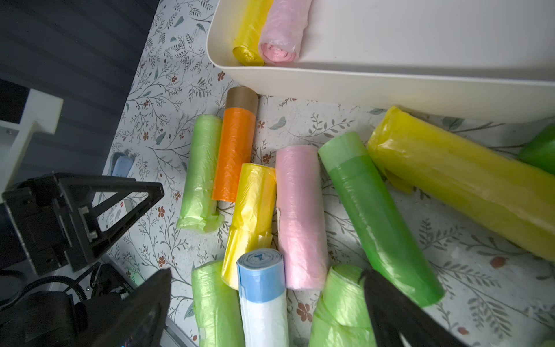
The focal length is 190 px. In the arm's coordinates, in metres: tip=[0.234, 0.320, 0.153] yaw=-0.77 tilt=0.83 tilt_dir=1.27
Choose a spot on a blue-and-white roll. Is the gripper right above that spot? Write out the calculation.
Blue-and-white roll: pixel (262, 288)
Where the gripper would land: (317, 254)
Gap right in the picture: about -0.046 m
Gap up in the picture: about -0.026 m
Picture right, in the arm's axes = (cos(yaw), sin(yaw)) = (cos(-0.77), sin(-0.77)) = (0.718, -0.696)
Picture up, in the arm's axes = (-sin(yaw), cos(yaw)) = (0.696, 0.718)
Move = gap right * picture right + gap up * picture up = -0.046 * (0.718, -0.696) + (-0.026) * (0.696, 0.718) = (-0.051, 0.013) m
Goal = tip + move = (0.234, 0.320) + (-0.051, 0.013) = (0.183, 0.333) m
Distance to move = sqrt((-0.051)^2 + 0.013^2) = 0.053 m
Lined up (within 0.02 m)? 0.053 >= 0.02, so no
